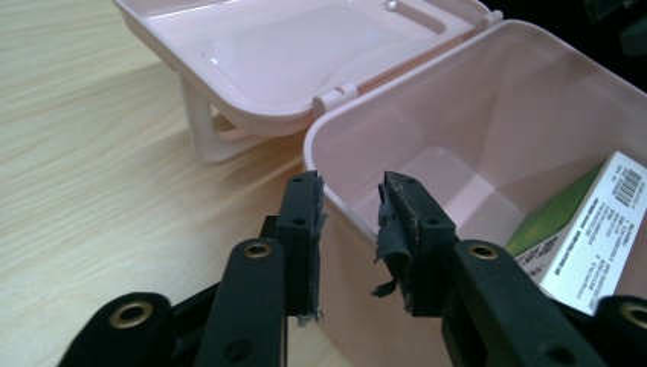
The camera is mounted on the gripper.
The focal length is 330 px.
In this picture, how far from the camera is the spot at pixel (81,55)? No need to be exact.
about 294 mm
In this picture, how far from the camera is the spot at pixel (32,276)? No need to be exact.
about 193 mm
In this picture, how far from the camera is the spot at pixel (337,335)? No need to be exact.
about 194 mm
In this picture, how far from the camera is the spot at pixel (434,144)? No need to be exact.
about 322 mm
In this picture, how far from the camera is the spot at pixel (330,35)? No need to be exact.
about 234 mm
In this picture, how far from the camera is the spot at pixel (560,196)? No need to be exact.
about 246 mm
